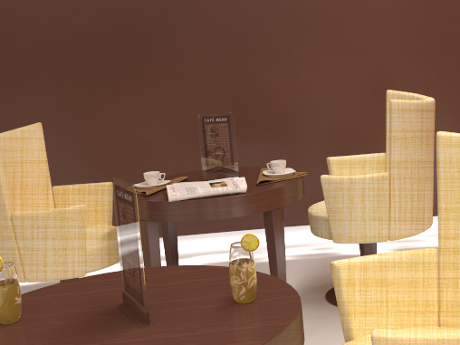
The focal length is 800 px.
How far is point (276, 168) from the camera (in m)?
3.862
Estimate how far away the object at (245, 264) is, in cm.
202.0
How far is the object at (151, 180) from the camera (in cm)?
388.8
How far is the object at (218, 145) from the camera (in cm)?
393.3
